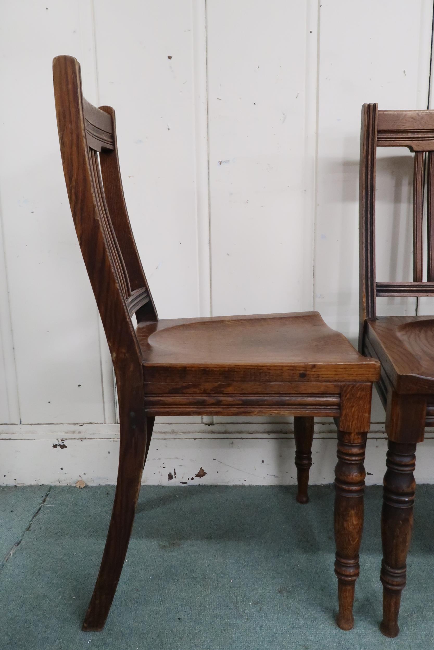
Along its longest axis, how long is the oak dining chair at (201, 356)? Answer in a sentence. It measures roughly 41.0 inches.
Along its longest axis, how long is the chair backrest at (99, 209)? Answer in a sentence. It measures roughly 19.1 inches.
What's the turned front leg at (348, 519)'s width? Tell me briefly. The turned front leg at (348, 519): about 1.8 inches.
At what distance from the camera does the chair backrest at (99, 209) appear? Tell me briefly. Depth: 41.8 inches.
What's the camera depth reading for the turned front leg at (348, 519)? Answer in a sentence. It's about 42.5 inches away.
